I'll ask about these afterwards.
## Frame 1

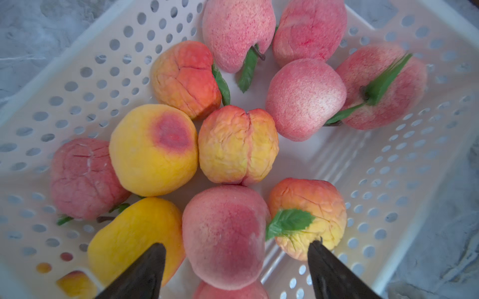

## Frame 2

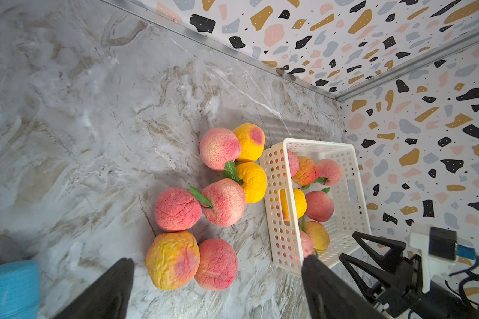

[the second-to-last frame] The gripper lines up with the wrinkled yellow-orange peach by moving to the left.
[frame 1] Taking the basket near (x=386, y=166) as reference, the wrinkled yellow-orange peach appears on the left side in the photo.
